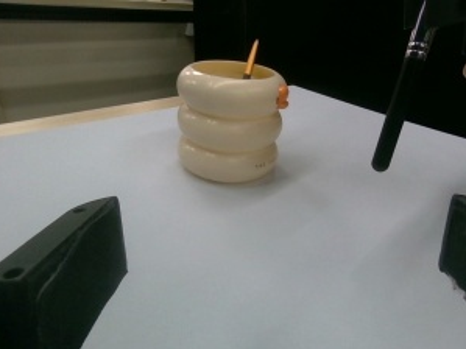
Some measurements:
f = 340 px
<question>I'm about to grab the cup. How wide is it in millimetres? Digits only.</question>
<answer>96</answer>
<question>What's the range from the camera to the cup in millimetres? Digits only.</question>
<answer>295</answer>
